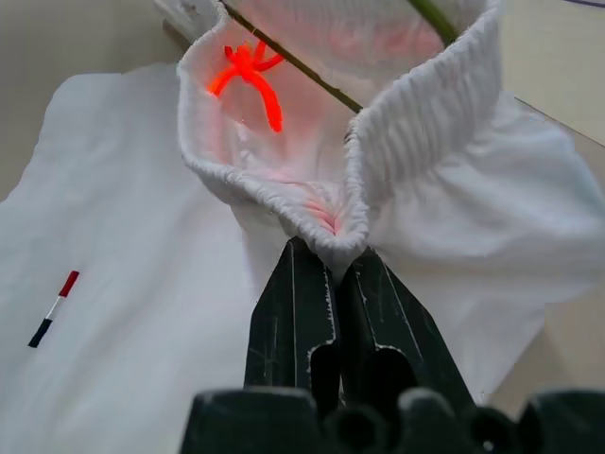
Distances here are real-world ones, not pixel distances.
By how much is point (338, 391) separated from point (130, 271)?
0.153 meters

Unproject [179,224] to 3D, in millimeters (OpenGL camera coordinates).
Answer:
(-65, 1, -205)

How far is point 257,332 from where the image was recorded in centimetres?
6.2

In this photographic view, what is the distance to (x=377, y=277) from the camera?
2.73 inches

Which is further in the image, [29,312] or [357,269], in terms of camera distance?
[29,312]

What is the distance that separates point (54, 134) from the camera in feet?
0.793

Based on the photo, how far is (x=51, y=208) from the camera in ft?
0.692

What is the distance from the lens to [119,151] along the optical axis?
238mm

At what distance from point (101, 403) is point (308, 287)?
0.137 metres

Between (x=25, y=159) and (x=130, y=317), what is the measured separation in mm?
139

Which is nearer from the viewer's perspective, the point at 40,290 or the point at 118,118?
the point at 40,290

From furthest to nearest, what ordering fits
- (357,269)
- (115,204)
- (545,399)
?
(115,204)
(357,269)
(545,399)

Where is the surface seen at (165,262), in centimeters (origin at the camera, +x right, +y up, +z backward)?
(-6.8, -1.8, -19.1)

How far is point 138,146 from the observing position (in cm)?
24.1

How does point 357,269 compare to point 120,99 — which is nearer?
point 357,269

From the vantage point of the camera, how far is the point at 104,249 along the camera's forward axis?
0.196 m

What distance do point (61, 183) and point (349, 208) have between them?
210 millimetres

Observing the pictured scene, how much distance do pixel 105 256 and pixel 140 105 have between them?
0.122m

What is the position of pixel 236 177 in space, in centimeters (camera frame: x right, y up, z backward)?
(-1.3, 1.1, -8.2)

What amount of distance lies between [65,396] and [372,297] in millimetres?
154

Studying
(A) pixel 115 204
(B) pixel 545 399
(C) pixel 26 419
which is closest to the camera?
(B) pixel 545 399

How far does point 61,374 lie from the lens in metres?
0.158

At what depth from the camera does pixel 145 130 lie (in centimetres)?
24.9
